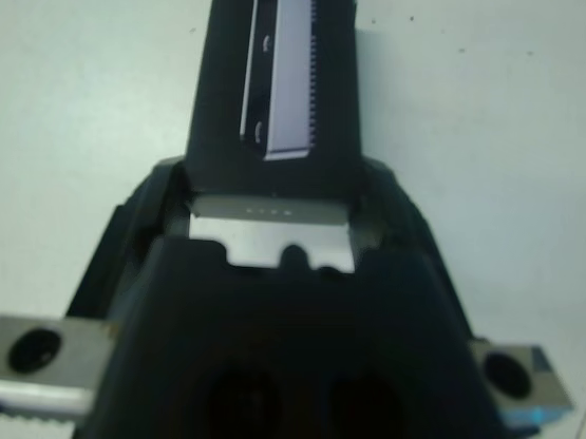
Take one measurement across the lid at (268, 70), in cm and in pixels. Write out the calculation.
Actual span: about 5.2 cm
Edge pixels: (200, 66), (356, 76)
Span in the image = sqrt((356 - 200)^2 + (76 - 66)^2) = 156 px
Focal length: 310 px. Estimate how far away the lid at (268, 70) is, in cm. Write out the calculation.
Depth = focal length * actual span / span in the image = 310 * 5.2 / 156 = 10.3 cm
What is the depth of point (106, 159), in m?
0.173
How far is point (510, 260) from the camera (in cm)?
15.8
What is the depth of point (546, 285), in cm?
15.6
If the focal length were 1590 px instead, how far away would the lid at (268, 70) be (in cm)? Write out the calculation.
Depth = focal length * actual span / span in the image = 1590 * 5.2 / 156 = 53.0 cm
